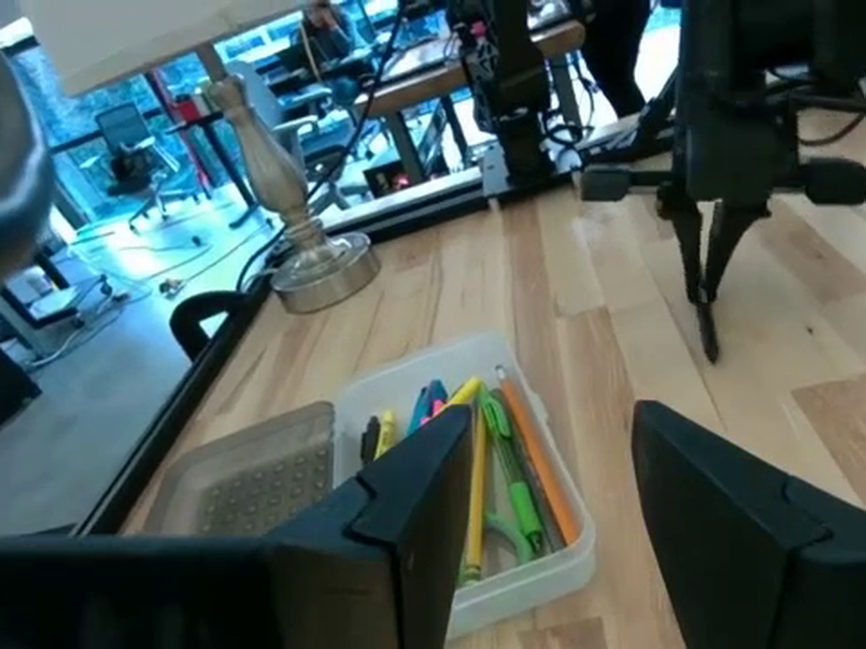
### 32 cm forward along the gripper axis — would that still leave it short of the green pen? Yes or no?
No

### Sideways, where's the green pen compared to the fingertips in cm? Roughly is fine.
2 cm left

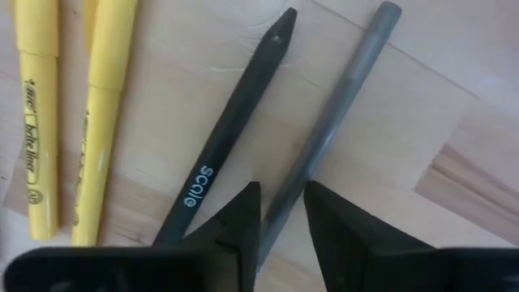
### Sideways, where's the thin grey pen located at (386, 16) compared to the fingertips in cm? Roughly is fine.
3 cm right

